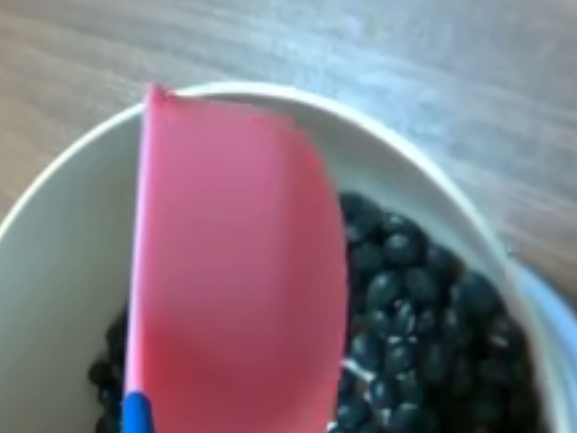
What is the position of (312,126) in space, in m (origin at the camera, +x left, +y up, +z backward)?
(-0.005, 0.021, -0.198)

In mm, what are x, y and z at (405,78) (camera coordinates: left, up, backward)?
(-37, 46, -292)

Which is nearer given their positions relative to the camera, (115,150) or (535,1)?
(115,150)

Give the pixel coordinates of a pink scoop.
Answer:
(237,298)

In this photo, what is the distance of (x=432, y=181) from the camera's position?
168mm

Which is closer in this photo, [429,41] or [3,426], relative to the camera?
[3,426]

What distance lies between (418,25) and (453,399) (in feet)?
0.452

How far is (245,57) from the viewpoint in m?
0.331

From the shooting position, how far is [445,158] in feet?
0.918

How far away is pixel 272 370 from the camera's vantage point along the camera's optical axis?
0.126 m

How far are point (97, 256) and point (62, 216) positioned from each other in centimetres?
1.9

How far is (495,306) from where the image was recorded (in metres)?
0.206

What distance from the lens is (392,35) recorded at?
299 millimetres

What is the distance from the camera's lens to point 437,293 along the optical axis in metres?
0.210

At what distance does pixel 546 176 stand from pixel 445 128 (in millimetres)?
36

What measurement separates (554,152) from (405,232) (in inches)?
2.81

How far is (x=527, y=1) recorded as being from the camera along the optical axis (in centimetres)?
27.5

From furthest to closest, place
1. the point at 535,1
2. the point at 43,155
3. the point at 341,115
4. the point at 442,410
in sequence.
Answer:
the point at 43,155, the point at 535,1, the point at 442,410, the point at 341,115
